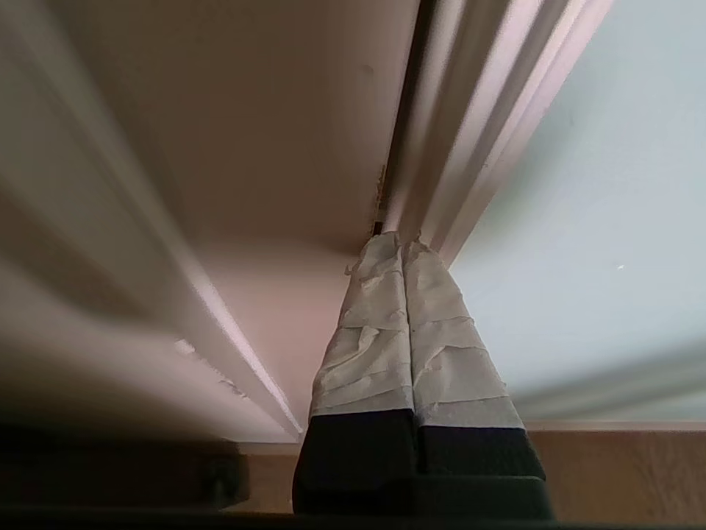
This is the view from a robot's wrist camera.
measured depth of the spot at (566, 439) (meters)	0.775
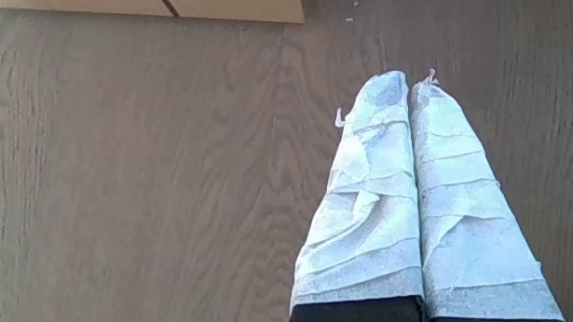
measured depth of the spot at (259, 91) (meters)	0.715
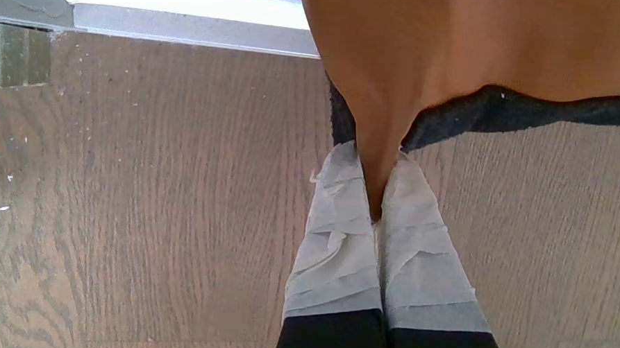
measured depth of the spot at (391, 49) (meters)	0.136
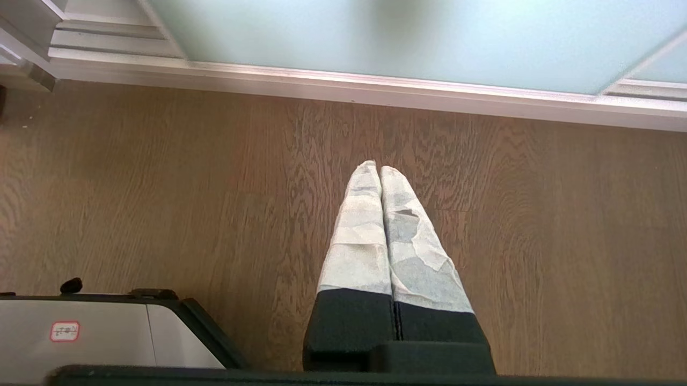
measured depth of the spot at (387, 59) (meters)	0.620
